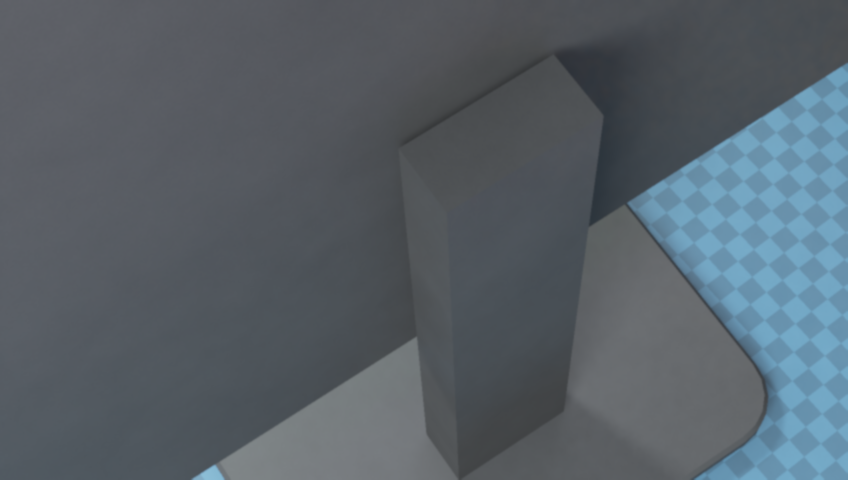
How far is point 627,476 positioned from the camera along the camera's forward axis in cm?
73.6

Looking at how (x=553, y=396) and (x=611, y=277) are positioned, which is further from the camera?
(x=611, y=277)

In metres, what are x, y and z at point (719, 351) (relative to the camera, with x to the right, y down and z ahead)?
(0.130, 0.049, 0.758)

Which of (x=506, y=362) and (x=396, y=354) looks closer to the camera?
(x=506, y=362)

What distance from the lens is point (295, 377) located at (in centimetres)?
60.3

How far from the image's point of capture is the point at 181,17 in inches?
15.10

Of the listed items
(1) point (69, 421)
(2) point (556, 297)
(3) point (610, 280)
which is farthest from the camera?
(3) point (610, 280)

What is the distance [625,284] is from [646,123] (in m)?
0.176

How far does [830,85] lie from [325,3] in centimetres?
46.1

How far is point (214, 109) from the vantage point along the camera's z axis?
0.424 metres

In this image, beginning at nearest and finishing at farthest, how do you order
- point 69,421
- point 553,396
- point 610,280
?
point 69,421, point 553,396, point 610,280

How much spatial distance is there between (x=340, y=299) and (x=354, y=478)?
18.8cm

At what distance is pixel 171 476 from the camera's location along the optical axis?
60.9 centimetres

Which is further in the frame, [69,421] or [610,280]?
[610,280]

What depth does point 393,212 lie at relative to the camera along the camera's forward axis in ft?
1.768

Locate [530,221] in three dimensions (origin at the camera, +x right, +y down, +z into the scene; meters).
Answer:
(0.033, -0.006, 0.537)

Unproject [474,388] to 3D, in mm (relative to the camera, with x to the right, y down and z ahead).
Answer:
(19, 55, 643)

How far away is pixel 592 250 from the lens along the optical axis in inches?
30.68

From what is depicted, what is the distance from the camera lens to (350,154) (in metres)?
0.488

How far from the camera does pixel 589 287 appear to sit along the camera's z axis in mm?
772

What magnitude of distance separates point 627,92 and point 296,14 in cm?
19.0

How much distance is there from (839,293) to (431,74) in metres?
0.359

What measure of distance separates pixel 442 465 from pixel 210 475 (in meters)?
0.102
